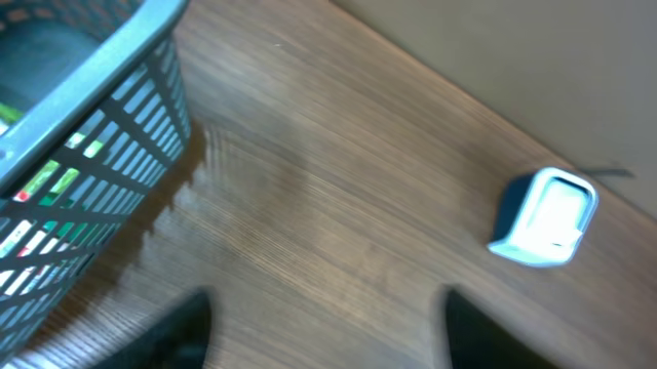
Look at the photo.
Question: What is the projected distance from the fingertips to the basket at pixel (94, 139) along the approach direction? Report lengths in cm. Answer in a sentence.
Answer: Projected onto the approach axis, the distance from the fingertips to the basket at pixel (94, 139) comes to 12.5 cm.

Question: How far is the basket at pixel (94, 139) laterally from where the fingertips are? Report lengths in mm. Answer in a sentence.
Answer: Measured left/right from the fingertips, the basket at pixel (94, 139) sits 144 mm left.

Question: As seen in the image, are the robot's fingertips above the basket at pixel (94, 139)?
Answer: No.

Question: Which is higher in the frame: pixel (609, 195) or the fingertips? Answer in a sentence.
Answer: In the frame, pixel (609, 195) appears higher than the fingertips.

